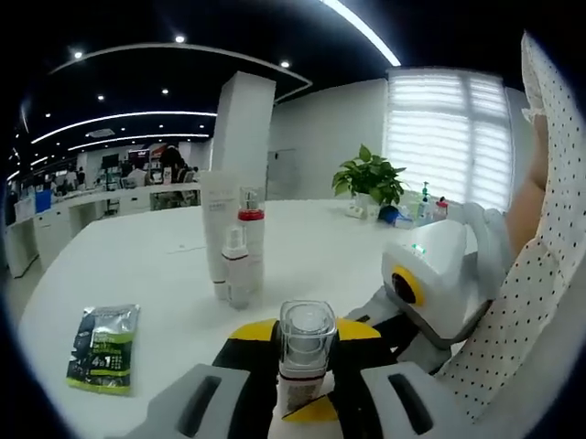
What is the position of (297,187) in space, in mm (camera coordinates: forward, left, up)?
(3206, 77, 742)

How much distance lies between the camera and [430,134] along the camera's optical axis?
1.661 metres

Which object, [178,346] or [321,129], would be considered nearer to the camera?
[178,346]

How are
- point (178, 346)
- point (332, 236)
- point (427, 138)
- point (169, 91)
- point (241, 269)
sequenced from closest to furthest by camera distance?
point (178, 346), point (241, 269), point (332, 236), point (427, 138), point (169, 91)

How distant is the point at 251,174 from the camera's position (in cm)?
271.9

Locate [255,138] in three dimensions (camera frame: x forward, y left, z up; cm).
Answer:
(257.4, 67.7, 138.4)

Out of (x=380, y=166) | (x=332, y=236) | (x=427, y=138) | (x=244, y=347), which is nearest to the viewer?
(x=244, y=347)

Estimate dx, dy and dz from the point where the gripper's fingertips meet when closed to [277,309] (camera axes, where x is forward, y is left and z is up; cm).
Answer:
(14.6, 3.3, -6.4)

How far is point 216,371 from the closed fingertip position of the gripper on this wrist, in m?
0.076

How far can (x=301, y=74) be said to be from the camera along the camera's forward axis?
7.312 ft

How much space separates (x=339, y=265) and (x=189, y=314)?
1.062ft

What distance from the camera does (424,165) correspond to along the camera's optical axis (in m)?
1.813

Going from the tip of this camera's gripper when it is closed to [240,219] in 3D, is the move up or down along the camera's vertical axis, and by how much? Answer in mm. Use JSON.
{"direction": "up", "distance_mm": 68}

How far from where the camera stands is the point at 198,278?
31.6cm

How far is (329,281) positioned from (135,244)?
1.730ft

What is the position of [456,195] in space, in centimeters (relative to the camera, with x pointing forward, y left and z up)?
(159.9, -169.9, 40.4)

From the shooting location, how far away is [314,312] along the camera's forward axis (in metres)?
0.102

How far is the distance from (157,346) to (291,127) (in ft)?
11.807

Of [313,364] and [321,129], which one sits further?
[321,129]

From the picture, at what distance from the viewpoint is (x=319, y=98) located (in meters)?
2.606

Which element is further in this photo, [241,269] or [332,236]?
[332,236]

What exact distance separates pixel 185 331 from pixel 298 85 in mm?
3564

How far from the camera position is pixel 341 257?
1.560 ft

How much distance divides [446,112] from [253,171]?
275.2 centimetres

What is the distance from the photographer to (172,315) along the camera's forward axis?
214mm

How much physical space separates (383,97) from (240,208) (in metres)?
2.630

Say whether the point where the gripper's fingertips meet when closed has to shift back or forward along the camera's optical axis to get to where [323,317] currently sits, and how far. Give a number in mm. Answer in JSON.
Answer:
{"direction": "back", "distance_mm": 27}
